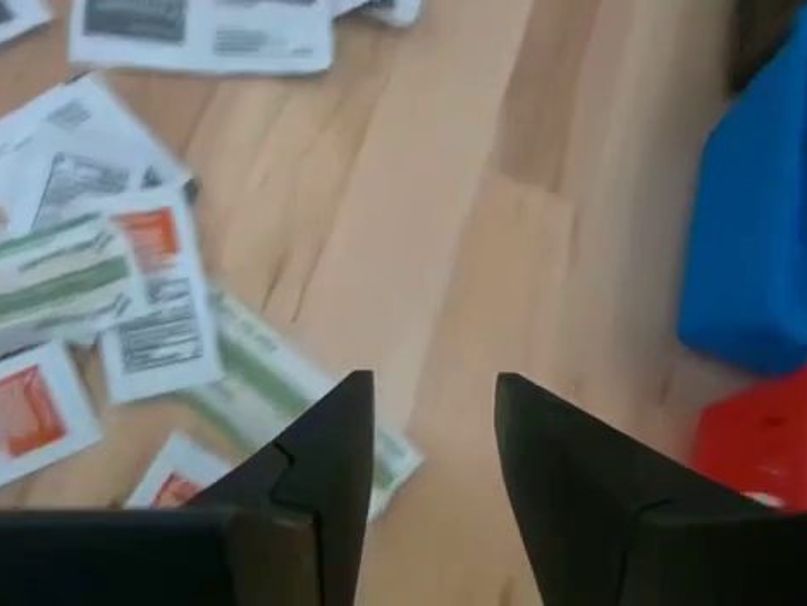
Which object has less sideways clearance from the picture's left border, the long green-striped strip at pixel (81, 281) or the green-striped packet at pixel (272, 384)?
the long green-striped strip

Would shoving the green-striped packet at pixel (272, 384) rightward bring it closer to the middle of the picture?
yes

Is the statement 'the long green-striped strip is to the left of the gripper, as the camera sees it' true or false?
true

